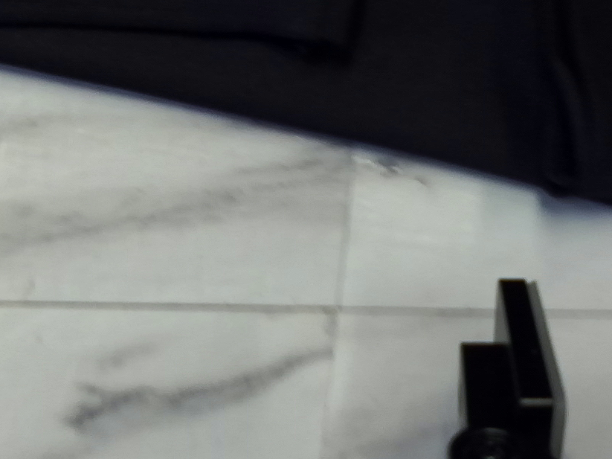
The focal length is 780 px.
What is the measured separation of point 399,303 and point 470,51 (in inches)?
2.87

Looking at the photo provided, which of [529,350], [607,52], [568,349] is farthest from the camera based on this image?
[568,349]

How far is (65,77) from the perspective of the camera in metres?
0.191

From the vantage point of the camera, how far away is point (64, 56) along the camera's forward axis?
0.618ft

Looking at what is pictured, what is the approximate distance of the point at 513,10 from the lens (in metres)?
0.213

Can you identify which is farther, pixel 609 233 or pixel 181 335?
pixel 609 233

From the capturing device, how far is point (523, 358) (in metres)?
0.116

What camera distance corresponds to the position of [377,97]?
208mm

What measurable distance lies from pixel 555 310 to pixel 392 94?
0.290ft

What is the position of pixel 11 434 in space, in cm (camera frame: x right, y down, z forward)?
(-7.3, 5.2, 20.6)

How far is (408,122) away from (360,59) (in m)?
0.021

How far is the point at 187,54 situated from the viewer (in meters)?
0.194

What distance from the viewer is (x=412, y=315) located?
228mm

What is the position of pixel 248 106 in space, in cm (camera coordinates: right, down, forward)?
(-1.3, -3.0, 20.0)

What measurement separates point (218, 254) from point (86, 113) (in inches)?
1.80

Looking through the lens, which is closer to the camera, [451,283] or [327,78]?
[327,78]

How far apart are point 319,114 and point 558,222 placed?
8.3 centimetres

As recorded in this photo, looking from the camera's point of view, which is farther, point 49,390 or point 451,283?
point 451,283

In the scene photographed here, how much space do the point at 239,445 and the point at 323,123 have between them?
93 mm

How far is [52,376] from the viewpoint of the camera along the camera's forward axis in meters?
0.206

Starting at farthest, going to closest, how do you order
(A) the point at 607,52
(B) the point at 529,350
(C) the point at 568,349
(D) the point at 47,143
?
(C) the point at 568,349 → (A) the point at 607,52 → (D) the point at 47,143 → (B) the point at 529,350

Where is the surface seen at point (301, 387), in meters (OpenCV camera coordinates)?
(-0.001, 0.045, 0.223)

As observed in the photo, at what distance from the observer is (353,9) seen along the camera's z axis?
0.195 metres
